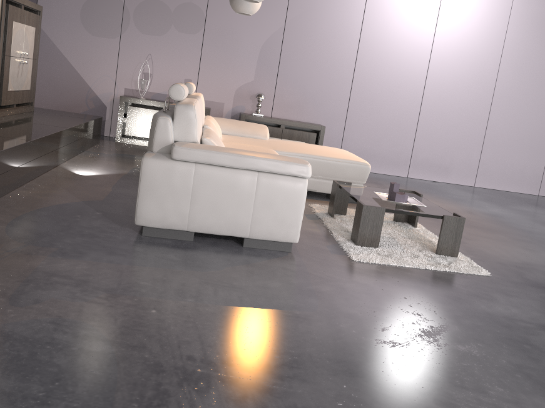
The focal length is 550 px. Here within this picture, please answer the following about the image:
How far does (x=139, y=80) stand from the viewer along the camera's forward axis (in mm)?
6955

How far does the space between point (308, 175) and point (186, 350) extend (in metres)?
1.45

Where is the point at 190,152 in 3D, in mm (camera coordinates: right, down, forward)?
(-445, -283, 3020)

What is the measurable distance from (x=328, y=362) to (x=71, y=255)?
1362 millimetres

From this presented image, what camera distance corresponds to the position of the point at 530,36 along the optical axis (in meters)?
7.36

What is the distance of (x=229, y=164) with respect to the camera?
3049 mm

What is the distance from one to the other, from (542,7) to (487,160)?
218cm

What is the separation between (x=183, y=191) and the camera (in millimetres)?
3055

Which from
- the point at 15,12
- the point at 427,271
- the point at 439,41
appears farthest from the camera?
the point at 439,41

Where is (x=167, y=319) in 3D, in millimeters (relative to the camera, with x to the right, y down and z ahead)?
(-395, 435, 2127)

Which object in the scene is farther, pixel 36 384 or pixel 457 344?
pixel 457 344

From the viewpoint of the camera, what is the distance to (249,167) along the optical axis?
306 cm

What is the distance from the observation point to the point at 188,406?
1600mm

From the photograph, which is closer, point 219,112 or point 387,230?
point 387,230

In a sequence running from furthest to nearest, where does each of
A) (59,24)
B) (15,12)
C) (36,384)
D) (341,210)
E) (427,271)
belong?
(59,24), (15,12), (341,210), (427,271), (36,384)

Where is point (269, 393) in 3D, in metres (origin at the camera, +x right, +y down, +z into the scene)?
(-0.01, 0.58, 1.72)

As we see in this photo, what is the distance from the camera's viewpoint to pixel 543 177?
7822 millimetres

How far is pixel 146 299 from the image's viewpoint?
2281 mm

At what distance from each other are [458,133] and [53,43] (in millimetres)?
5388

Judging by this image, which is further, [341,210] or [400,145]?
[400,145]

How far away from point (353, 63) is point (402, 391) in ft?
19.4

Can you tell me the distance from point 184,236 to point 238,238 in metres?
0.35

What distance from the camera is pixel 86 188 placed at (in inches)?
160
